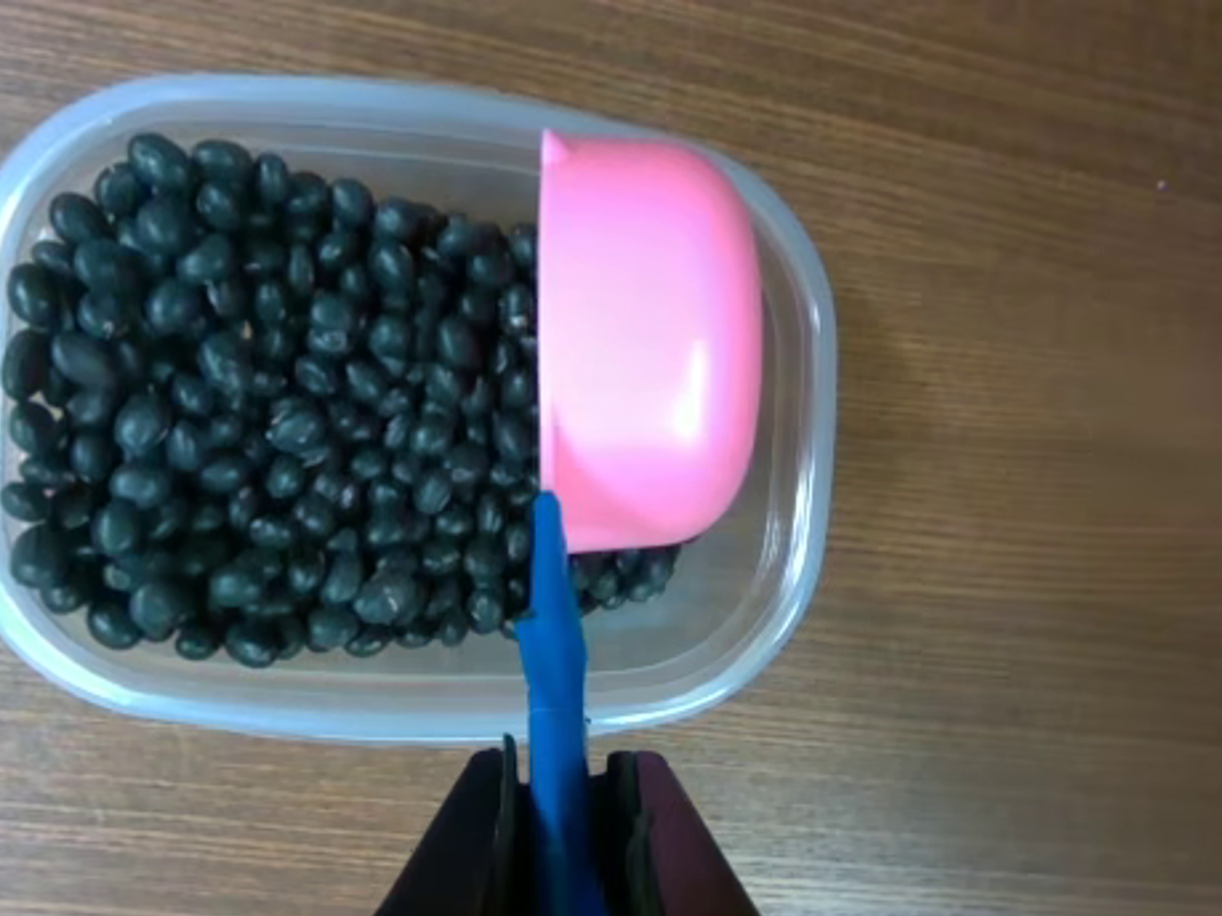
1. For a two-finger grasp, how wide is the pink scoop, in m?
0.036 m.
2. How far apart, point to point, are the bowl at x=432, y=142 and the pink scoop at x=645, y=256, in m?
0.053 m.
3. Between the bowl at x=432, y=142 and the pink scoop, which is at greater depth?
The bowl.
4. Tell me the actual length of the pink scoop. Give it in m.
0.067 m.
